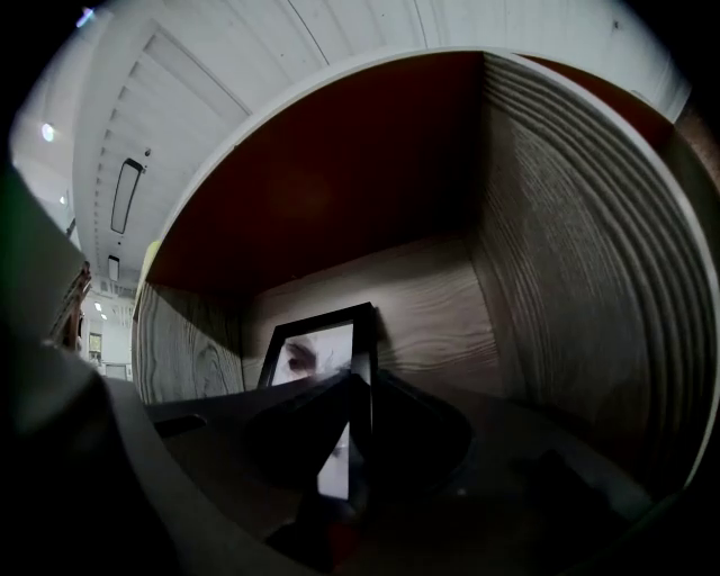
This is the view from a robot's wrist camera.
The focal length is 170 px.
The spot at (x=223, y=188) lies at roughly 6.4 cm from the camera.
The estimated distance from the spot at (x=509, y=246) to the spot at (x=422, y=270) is 7.6 cm.
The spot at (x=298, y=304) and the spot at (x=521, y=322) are 19.5 cm apart.
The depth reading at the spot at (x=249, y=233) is 10.1 cm.
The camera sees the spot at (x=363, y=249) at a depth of 15.5 cm.
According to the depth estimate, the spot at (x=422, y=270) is 14.5 cm from the camera.
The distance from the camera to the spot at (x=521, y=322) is 7.5 cm.
